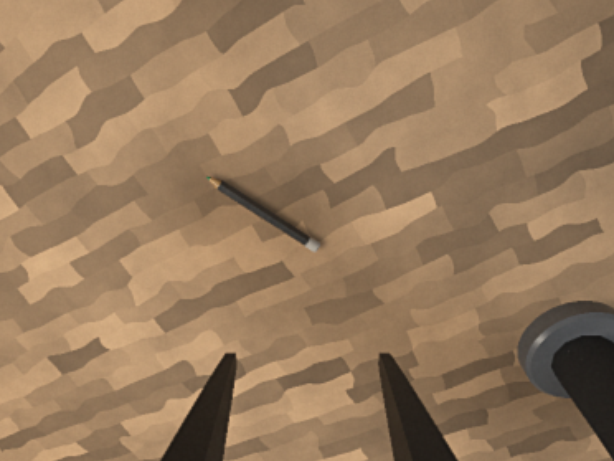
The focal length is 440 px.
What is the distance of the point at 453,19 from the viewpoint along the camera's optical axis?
292 mm

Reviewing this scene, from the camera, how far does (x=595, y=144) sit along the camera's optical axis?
32.2 cm

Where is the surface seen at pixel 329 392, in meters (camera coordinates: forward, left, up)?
(0.416, -0.021, -0.154)

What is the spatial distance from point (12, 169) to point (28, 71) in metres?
0.076

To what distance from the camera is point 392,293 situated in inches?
14.63

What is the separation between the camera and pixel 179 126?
31.9 cm

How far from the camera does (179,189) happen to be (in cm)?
33.8

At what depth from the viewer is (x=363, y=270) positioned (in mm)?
363

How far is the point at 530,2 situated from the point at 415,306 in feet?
0.746

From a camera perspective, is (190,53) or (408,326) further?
(408,326)

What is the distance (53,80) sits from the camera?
30.7cm

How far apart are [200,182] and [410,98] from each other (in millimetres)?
162

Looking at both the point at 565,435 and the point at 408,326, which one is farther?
the point at 565,435

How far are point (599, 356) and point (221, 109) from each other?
33.2cm

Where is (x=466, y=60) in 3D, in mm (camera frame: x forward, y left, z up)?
(301, -103, 110)

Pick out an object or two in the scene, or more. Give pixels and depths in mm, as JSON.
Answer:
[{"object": "pencil", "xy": [264, 213], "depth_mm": 336}]

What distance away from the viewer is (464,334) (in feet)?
1.270
